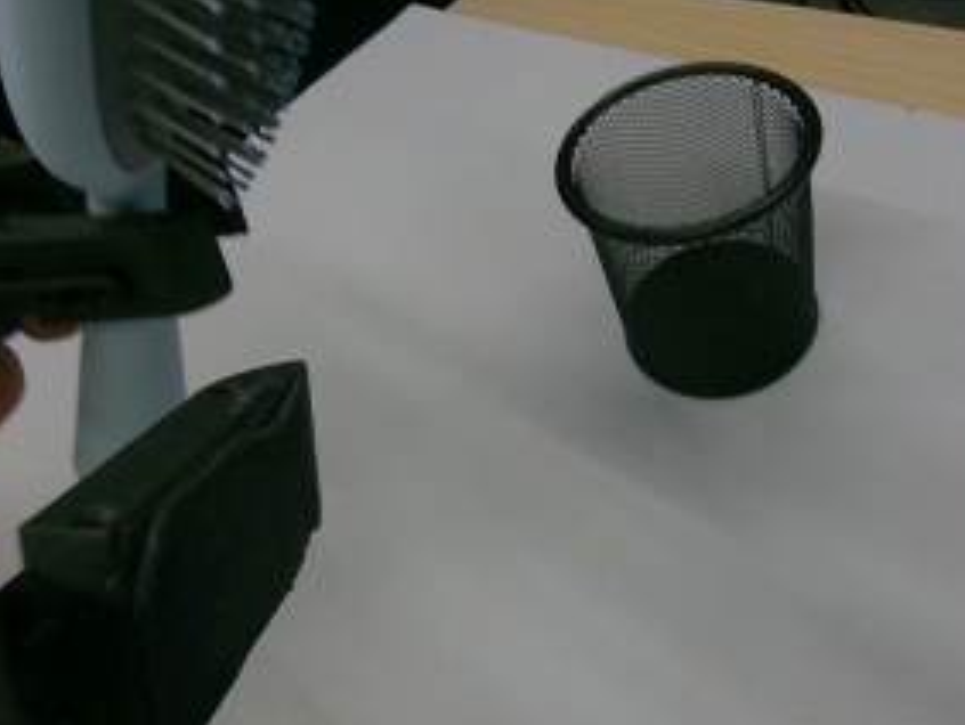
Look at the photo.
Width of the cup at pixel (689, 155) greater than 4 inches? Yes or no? No.
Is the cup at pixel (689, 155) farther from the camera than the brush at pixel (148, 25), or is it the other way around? The cup.
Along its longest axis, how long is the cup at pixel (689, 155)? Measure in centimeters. 12.6 centimeters.
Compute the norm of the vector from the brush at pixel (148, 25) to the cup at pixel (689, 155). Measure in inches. 8.6 inches.
